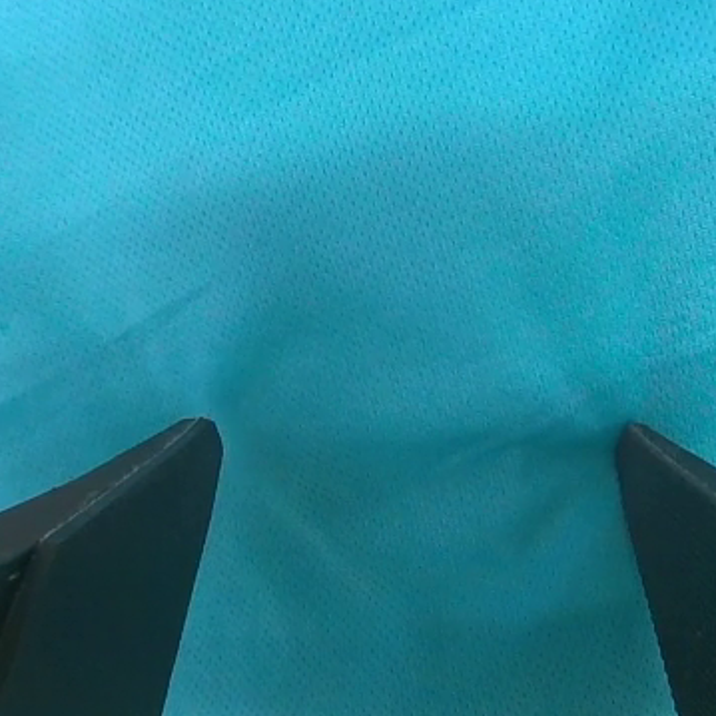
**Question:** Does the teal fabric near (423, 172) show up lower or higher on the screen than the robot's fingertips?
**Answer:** In the image, the teal fabric near (423, 172) appears higher than the robot's fingertips.

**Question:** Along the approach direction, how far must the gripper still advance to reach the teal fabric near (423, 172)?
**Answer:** About 3.7 centimetres, forward only.

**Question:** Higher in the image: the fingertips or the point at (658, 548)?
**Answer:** The fingertips are higher in the image.

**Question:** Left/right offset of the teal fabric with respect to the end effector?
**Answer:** Maybe 0.2 centimetres to the right.

